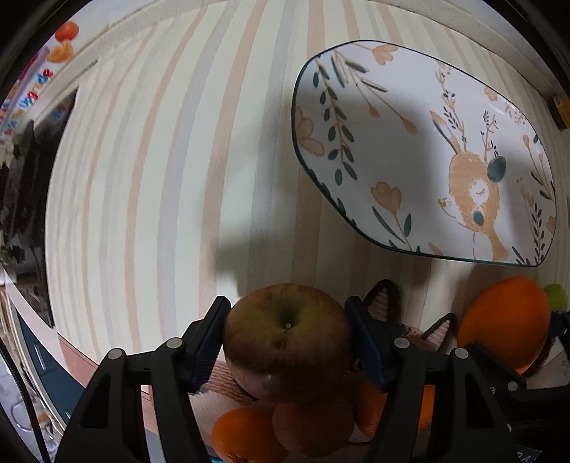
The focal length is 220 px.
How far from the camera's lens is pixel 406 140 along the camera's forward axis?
119 millimetres

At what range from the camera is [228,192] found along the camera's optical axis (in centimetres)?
13.8

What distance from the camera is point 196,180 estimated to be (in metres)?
0.140

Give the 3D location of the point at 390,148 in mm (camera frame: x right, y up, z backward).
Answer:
(67, 60, -121)

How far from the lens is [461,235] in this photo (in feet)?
0.360

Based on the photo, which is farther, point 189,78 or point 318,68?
point 189,78

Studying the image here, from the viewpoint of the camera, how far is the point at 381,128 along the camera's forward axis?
121 millimetres

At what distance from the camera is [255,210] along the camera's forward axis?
0.137 meters

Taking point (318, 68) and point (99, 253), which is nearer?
point (318, 68)

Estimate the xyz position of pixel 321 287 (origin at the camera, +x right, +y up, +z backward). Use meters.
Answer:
(0.022, -0.029, -0.134)

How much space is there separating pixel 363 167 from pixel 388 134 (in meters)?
0.033

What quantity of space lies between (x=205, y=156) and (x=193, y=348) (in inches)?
4.89

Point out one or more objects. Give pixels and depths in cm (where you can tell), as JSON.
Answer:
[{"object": "red-brown apple", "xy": [287, 331], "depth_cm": 8.2}, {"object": "deer plate", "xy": [410, 150], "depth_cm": 11.9}, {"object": "brown fruit", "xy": [314, 427], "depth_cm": 9.0}, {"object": "black stove", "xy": [21, 199]}]

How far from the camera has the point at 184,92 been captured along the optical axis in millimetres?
141

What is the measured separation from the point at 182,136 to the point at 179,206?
2.20 inches

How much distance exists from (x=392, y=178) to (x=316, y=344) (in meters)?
0.105

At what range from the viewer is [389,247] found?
10.2cm
